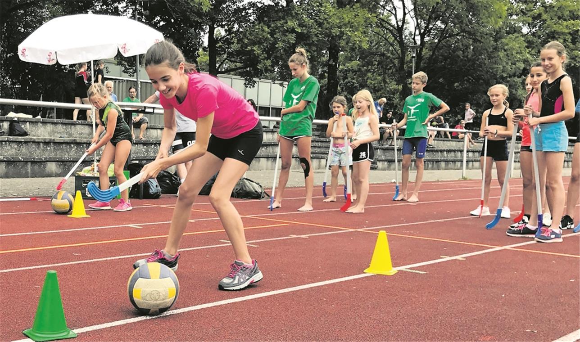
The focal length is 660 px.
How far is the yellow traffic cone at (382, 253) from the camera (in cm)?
556.6
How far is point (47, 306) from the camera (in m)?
3.494
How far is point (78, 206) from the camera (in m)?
8.508
